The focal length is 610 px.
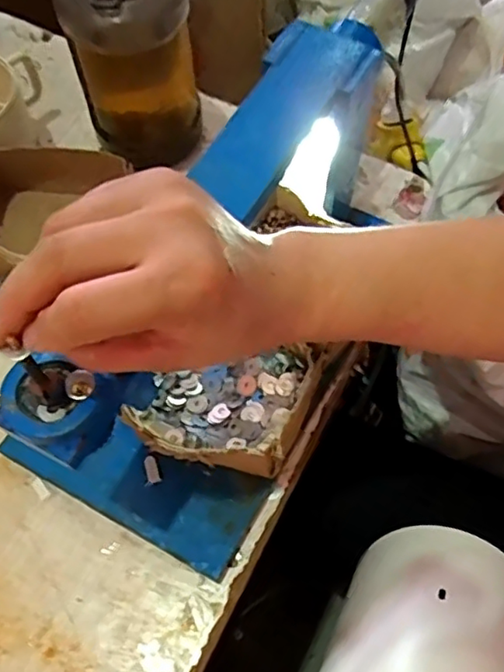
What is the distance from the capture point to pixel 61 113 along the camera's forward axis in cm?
66.5

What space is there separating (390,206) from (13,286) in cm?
44.0

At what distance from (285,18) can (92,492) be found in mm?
1084

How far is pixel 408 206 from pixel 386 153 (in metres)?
0.09

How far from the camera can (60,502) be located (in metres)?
0.46

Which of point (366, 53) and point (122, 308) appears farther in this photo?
point (366, 53)

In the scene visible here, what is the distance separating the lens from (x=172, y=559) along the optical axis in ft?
1.44

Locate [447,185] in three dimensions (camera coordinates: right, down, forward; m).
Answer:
(0.169, -0.128, 0.527)

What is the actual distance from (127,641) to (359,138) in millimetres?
413

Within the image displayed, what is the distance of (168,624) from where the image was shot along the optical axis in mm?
418

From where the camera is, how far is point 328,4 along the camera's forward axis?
1.10 metres

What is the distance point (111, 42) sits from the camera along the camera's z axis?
51.3 cm

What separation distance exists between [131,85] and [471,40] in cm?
85.3

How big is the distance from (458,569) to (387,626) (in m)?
0.08

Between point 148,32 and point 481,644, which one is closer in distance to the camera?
point 481,644

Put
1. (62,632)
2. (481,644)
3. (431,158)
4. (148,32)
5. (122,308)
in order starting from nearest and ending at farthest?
(122,308)
(481,644)
(62,632)
(148,32)
(431,158)

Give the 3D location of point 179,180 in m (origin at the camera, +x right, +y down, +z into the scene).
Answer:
(-0.031, -0.065, 0.263)

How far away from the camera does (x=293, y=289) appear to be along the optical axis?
29.2 centimetres

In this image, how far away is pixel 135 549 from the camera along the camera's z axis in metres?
0.44

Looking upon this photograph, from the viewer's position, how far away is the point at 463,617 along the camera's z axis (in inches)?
14.95

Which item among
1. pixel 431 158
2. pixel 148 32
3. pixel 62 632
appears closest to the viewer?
pixel 62 632

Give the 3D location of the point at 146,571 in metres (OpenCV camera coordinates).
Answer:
(-0.077, 0.174, 0.437)

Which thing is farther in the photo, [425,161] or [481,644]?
[425,161]
